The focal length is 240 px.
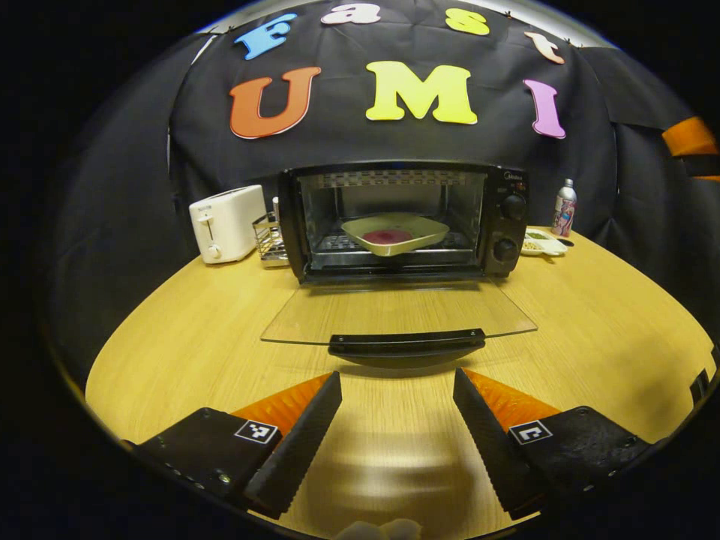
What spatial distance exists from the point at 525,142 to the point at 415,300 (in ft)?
2.286

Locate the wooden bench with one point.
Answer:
(599, 345)

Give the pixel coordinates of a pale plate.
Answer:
(394, 232)

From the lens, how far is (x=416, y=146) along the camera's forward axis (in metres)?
0.574

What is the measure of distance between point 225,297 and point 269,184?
0.444 meters

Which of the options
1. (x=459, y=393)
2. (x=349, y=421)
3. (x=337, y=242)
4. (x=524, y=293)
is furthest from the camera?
(x=337, y=242)

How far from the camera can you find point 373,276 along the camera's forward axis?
1.088ft

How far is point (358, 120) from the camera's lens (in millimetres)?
555

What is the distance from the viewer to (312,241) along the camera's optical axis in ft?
1.186

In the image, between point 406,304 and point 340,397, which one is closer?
point 340,397

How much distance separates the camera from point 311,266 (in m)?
0.357

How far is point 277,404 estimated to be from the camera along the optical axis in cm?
10.0

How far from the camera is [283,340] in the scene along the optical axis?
254mm

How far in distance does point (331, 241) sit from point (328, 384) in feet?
0.971

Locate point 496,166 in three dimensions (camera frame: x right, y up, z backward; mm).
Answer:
(164, 152, -238)

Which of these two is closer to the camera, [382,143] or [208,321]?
[208,321]

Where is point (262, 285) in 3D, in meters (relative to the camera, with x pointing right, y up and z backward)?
(-0.164, -0.028, -0.379)

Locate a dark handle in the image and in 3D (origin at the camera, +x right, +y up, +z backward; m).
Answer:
(406, 343), at (0.037, -0.070, -0.188)

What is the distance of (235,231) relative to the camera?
457mm

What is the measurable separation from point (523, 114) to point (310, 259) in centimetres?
80.1
